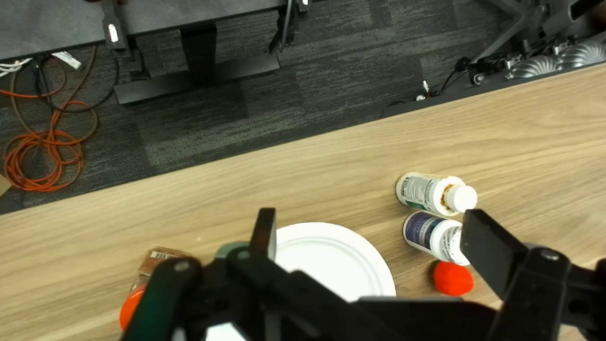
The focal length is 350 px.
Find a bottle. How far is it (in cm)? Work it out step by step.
Position in the image: (432, 193)
Endpoints: (434, 212), (438, 176)
Size in pixels = √((438 − 434)² + (212 − 176)²) = 36 px
Physical size ≈ 3.8 cm
Depth = focal length × physical size ÷ size in pixels = 350 × 3.8 ÷ 36 = 36.9 cm
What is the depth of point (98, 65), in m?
1.291
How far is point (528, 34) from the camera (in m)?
1.490
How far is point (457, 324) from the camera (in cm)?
8.7
